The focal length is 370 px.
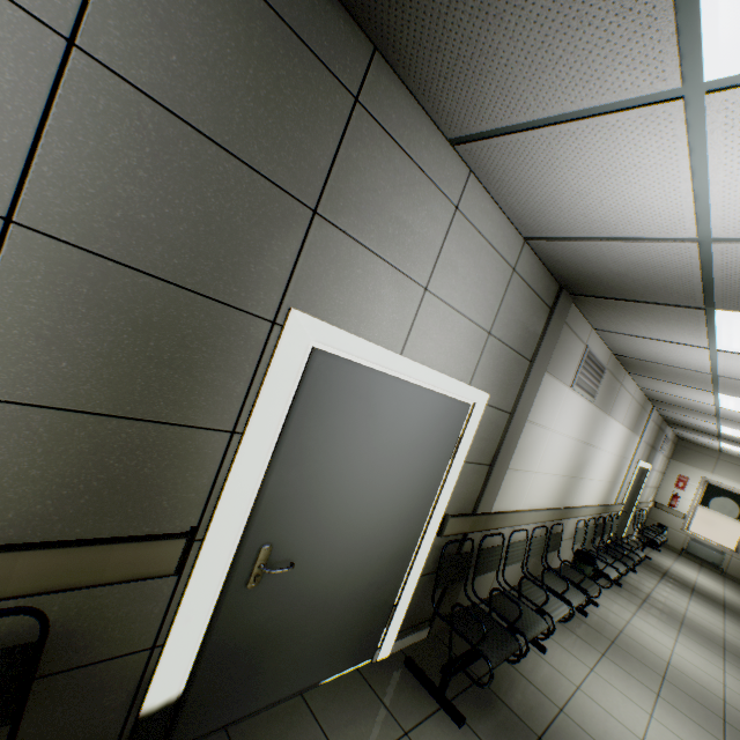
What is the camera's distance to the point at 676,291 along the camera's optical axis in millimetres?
2531

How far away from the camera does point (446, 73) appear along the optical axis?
1487mm

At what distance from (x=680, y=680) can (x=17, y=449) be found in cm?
634

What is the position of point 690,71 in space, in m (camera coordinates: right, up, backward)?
(1.00, 0.94, -1.16)

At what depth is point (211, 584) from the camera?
165 cm

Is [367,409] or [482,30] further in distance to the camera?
[367,409]

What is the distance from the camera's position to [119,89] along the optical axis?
3.42ft

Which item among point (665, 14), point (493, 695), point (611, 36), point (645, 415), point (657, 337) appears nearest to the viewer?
point (665, 14)

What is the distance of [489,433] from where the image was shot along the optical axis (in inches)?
122

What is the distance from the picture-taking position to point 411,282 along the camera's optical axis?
201 cm

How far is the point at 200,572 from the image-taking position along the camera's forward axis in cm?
160

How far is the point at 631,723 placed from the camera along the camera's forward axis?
317 cm

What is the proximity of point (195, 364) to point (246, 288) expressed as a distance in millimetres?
346

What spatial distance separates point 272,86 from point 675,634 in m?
7.86

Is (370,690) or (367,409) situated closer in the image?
(367,409)

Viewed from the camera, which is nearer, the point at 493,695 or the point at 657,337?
the point at 493,695

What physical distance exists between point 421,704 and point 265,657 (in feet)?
4.34

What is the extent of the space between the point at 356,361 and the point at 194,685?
1717 mm

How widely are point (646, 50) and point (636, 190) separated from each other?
732 mm

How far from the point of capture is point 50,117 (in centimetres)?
97

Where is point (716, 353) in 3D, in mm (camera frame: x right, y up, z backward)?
(3186, 154, -3404)

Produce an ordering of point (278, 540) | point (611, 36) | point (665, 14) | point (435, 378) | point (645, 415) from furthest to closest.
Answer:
point (645, 415) → point (435, 378) → point (278, 540) → point (611, 36) → point (665, 14)

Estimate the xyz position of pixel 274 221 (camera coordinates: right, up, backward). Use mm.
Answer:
(-369, 575, -1431)
